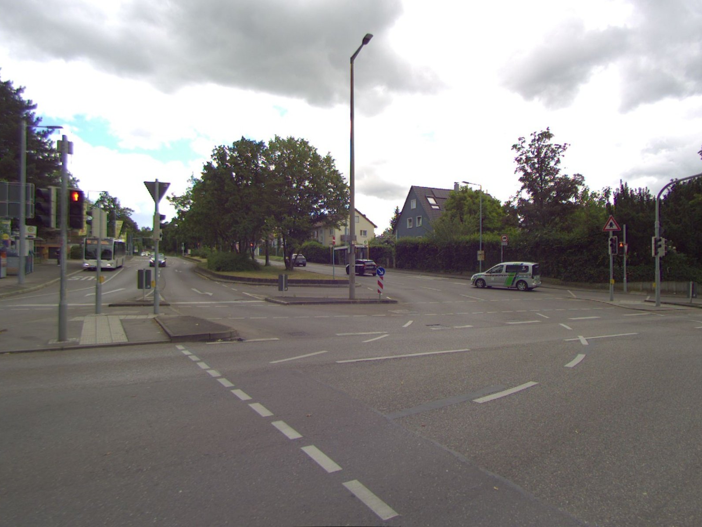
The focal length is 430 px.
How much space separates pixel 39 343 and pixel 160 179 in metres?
7.04

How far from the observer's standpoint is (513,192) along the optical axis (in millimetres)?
37628

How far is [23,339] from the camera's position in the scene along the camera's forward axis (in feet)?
28.2

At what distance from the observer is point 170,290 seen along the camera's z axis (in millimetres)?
21473

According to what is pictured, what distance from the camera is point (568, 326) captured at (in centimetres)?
1192

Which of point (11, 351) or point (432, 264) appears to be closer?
point (11, 351)

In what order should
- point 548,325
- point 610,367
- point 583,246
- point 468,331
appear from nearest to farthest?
point 610,367 < point 468,331 < point 548,325 < point 583,246

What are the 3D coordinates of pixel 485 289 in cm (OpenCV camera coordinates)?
(812, 149, 2618)

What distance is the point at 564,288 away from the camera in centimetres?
2765

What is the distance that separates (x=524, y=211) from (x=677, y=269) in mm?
10559

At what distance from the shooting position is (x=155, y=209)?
13714 mm

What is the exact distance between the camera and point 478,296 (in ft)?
71.4

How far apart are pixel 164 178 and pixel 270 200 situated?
22.7 meters

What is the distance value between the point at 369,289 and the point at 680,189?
79.1ft

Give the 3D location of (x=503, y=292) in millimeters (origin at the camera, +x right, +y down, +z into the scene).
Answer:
(8495, 1563, 24220)

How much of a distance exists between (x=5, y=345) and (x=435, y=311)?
1230 cm

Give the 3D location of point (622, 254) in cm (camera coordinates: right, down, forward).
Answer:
(1808, -58, 2892)

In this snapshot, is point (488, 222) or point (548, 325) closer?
point (548, 325)

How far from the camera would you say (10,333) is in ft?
30.5

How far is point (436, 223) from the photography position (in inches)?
1820

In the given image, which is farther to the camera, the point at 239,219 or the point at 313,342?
the point at 239,219

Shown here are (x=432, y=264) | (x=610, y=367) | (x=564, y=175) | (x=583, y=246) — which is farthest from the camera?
(x=432, y=264)

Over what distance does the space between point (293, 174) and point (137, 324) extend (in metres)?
25.7
